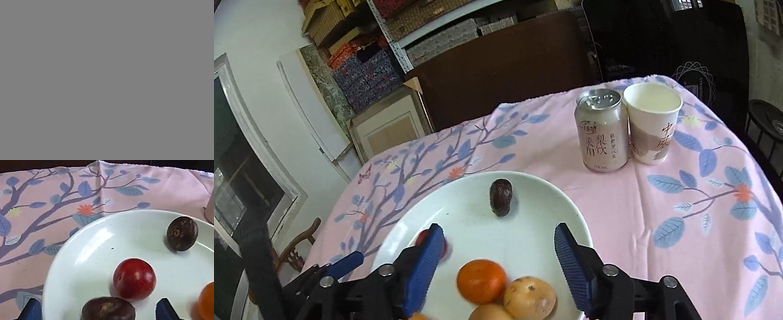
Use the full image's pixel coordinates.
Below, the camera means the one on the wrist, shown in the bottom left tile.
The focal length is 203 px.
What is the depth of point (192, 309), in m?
0.186
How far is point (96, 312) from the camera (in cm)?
15.1
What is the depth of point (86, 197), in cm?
32.7
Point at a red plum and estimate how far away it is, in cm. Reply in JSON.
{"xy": [133, 279], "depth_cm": 16.9}
